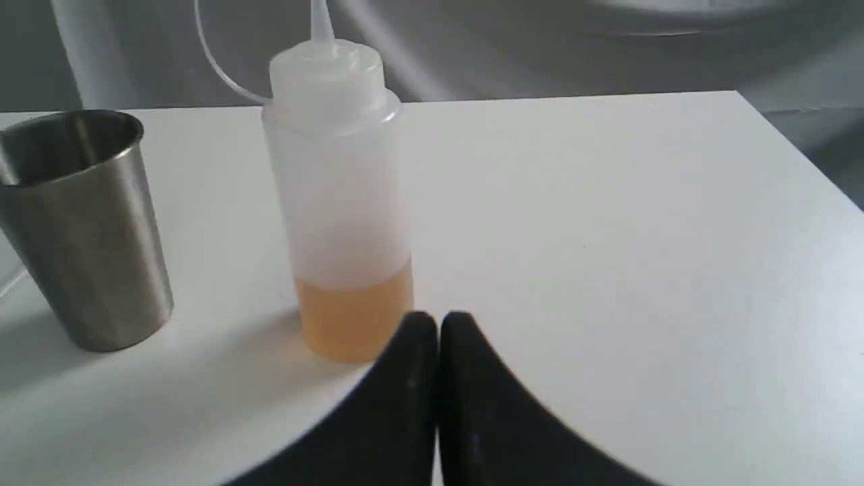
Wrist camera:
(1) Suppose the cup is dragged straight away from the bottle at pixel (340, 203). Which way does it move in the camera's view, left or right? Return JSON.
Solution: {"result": "left"}
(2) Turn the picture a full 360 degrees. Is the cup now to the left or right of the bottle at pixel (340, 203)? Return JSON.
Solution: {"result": "left"}
